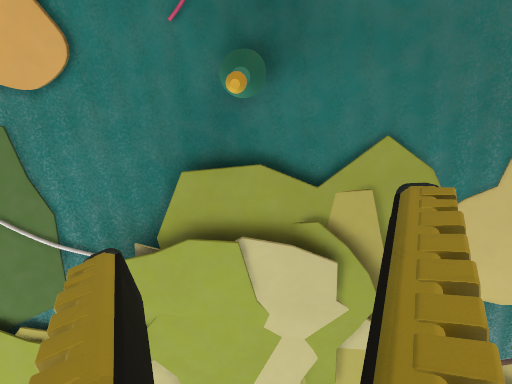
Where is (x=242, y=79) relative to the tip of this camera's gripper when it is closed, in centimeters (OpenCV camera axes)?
(-1.5, -13.8, 21.6)

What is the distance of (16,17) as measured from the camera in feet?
1.76

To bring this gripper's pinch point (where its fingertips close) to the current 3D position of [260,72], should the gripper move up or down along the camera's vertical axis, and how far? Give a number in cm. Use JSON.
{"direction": "up", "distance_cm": 18.1}

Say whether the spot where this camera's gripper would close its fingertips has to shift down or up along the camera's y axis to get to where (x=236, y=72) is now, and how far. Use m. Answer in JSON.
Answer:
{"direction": "up", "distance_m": 0.146}

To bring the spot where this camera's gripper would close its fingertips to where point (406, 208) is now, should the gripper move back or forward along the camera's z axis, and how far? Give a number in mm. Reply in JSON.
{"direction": "back", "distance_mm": 29}

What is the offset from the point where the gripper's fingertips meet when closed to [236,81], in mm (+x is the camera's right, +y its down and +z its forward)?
(-21, -135, 211)

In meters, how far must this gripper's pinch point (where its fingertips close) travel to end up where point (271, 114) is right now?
0.48

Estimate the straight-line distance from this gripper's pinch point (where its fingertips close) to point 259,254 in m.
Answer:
0.52

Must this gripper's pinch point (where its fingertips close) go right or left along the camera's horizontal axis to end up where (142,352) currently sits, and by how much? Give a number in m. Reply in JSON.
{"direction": "left", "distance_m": 0.036}

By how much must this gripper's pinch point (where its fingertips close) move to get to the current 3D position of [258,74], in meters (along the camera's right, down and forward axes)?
(0.002, -0.178, 0.316)

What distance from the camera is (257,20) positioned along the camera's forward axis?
54.0cm

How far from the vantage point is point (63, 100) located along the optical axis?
0.60 metres

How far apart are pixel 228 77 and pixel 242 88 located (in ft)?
0.06

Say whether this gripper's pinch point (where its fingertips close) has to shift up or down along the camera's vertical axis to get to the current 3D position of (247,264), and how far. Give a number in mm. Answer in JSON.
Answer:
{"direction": "down", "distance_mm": 117}

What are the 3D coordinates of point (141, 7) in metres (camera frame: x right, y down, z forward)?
(-0.178, -0.287, 0.537)

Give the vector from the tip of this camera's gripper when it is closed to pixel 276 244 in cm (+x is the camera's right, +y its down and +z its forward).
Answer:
(3.6, 7.4, 49.6)

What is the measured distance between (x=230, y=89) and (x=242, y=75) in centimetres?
1.9

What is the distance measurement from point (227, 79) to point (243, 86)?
1.8cm

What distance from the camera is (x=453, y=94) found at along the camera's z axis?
1.891 ft

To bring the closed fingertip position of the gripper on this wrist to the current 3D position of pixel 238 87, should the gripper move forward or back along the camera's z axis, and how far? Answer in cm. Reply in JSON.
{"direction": "forward", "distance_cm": 21.3}
